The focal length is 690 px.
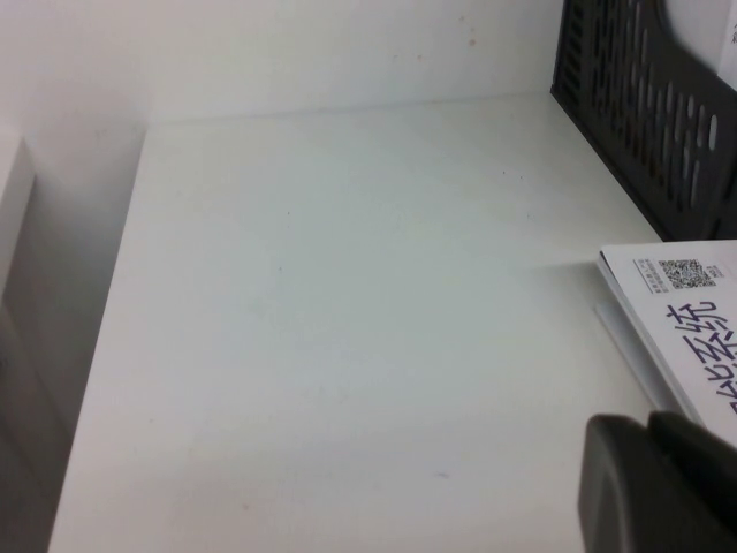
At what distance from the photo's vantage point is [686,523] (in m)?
0.078

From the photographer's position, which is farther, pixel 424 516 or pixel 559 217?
pixel 559 217

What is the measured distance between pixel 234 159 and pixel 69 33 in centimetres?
14.7

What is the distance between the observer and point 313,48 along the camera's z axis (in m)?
0.552

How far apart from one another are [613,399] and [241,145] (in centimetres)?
34.3

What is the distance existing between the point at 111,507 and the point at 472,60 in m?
0.444

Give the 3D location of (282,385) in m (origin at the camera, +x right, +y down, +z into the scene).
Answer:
(-0.041, 0.050, 0.347)

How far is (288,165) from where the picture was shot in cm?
51.9

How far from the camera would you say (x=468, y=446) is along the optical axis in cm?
31.5

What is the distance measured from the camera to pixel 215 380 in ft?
1.151

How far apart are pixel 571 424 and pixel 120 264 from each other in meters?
0.279

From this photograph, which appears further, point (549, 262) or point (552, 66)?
point (552, 66)

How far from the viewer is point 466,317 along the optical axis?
38.3 centimetres

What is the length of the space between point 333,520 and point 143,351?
145 millimetres

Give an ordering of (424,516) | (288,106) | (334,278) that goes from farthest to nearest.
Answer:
(288,106) > (334,278) > (424,516)

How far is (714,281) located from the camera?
1.241 ft

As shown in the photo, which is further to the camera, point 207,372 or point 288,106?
point 288,106

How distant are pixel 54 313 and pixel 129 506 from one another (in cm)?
42.0

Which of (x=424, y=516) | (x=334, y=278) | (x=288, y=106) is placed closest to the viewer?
(x=424, y=516)

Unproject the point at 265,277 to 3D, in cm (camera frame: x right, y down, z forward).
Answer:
(-5.9, -0.5, 41.5)

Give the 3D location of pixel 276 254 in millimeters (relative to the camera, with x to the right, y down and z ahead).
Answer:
(-54, -20, 433)

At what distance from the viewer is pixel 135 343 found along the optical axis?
1.225ft

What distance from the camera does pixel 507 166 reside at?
1.670 ft
